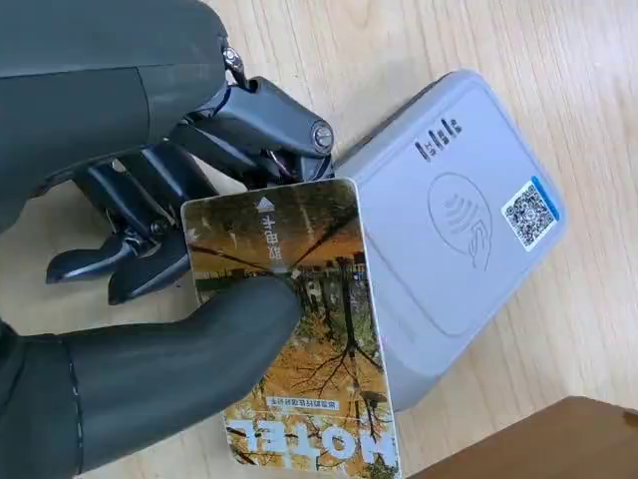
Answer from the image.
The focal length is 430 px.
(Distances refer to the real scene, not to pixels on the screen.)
**Question:** What's the length of the vector from the spot at pixel column 89, row 239 to the spot at pixel column 396, row 100? A rough figure will do. Answer in a sentence.
**Answer:** The 3D distance between the spot at pixel column 89, row 239 and the spot at pixel column 396, row 100 comes to 15 cm.

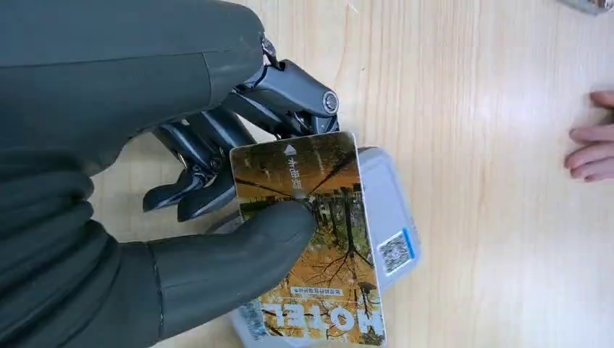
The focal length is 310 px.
**Question:** What's the length of the vector from the spot at pixel column 502, row 139 to the spot at pixel column 593, row 48? A rough figure will do. Answer in a sentence.
**Answer:** The 3D distance between the spot at pixel column 502, row 139 and the spot at pixel column 593, row 48 comes to 19 cm.

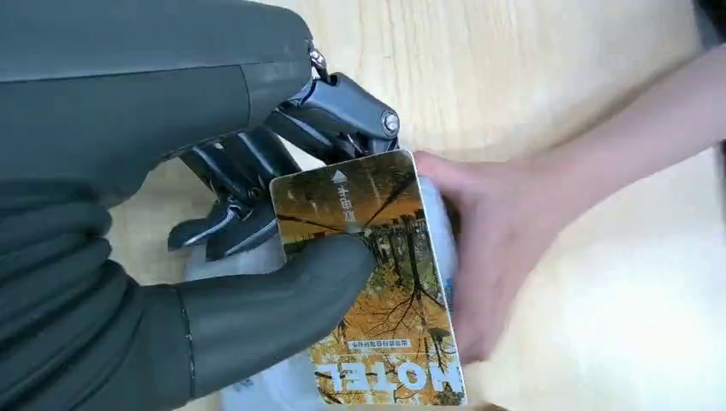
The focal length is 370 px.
**Question:** What's the length of the vector from the spot at pixel column 500, row 21 to the spot at pixel column 365, row 50? A rough figure will do. Answer in a sentence.
**Answer:** The 3D distance between the spot at pixel column 500, row 21 and the spot at pixel column 365, row 50 comes to 12 cm.

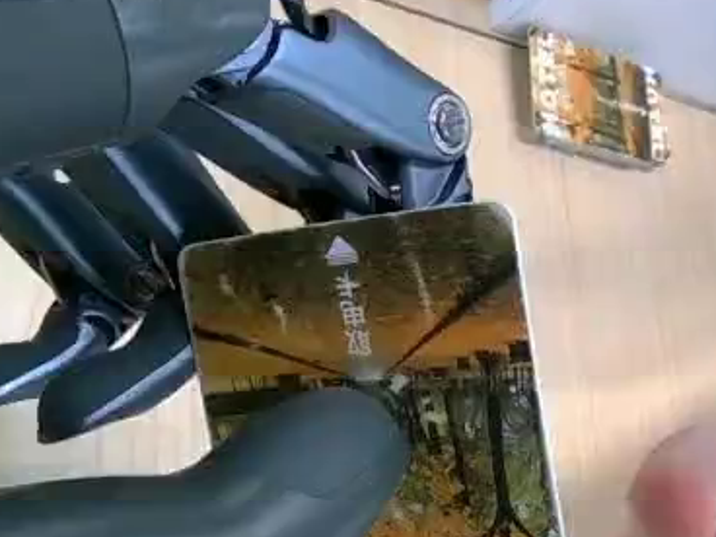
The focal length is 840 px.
**Question:** What's the length of the vector from the spot at pixel column 489, row 30 to the spot at pixel column 623, row 427? A rough figure will do. Answer in a sentence.
**Answer:** The 3D distance between the spot at pixel column 489, row 30 and the spot at pixel column 623, row 427 comes to 20 cm.

